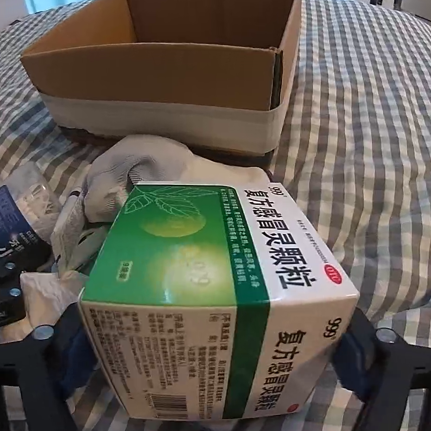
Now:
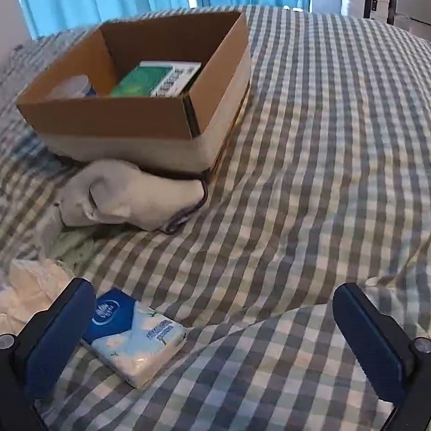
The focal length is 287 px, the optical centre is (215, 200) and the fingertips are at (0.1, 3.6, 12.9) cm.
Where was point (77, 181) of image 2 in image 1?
[107, 163]
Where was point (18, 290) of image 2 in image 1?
[31, 319]
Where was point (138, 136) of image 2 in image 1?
[193, 104]
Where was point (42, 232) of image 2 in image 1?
[62, 232]
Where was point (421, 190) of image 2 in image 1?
out of view
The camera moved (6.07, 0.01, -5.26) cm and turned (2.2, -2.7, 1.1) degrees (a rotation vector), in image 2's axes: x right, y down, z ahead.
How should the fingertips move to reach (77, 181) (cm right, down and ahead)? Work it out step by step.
Same point in image 1: (107, 163)
Lens distortion: too large to triangulate
Depth by eye: about 23.9 cm
Right of the camera: about -12.5 cm
Down from the camera: about -1.7 cm
Offset = (right, down, depth) - fingertips = (-12.5, -1.7, 23.9) - (0.1, 3.6, 12.9) = (-12.6, -5.3, 11.0) cm
Between the fingers? no
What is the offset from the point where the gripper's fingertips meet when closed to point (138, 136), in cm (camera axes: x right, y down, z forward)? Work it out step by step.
Same point in image 1: (193, 104)
Lens distortion: small
Corrected for the turn = (193, 104) rotated by (-2.2, 2.7, -1.1) degrees = (205, 117)
Disparity in x = 205 - 138 = 67 px
Pixels from centre = 205 - 215 = -10 px
Depth = (focal length * move right - pixels from centre * move ahead) / disparity = (287 * 6.07 - (-10) * (-5.26)) / 67 = (1742.09 - 52.6) / 67 = 1689.49 / 67 = 25.2 cm
Right of the camera: about -7.0 cm
Down from the camera: about -5.8 cm
Offset = (right, down, depth) - fingertips = (-7.0, -5.8, 25.2) - (0.1, 3.6, 12.9) = (-7.1, -9.4, 12.3) cm
Between the fingers? no
